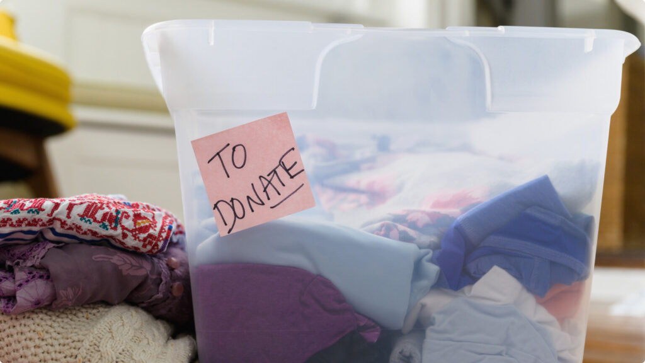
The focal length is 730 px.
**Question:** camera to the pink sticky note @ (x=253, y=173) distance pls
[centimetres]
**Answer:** Close to 57.7 centimetres.

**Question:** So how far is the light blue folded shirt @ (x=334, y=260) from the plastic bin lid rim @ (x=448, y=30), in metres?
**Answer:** Around 0.208 metres, point to point.

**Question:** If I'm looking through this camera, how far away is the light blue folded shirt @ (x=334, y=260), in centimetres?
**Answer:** 57.6 centimetres, roughly.

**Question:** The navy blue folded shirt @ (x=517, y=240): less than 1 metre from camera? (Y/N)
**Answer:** Y

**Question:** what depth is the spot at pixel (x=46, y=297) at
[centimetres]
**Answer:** It's roughly 53.7 centimetres from the lens.

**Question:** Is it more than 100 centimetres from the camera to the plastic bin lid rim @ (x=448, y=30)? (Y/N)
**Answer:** N

